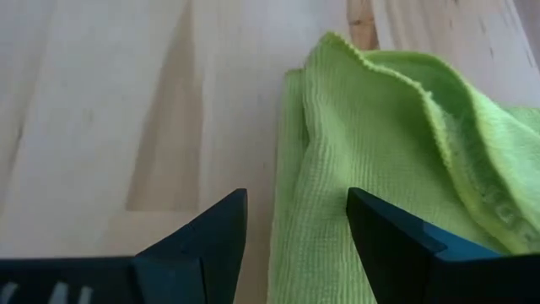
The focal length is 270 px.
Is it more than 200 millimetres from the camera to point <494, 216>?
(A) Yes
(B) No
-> (B)
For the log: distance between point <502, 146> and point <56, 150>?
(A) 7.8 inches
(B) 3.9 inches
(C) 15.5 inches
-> (A)
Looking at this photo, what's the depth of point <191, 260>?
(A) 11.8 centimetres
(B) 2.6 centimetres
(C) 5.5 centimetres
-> (C)
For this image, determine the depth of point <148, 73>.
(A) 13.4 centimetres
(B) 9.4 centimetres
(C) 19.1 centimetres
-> (A)
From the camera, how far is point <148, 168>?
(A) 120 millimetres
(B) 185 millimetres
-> (A)
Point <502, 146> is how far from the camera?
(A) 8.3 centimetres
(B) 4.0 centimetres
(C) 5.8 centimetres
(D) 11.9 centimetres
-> (D)
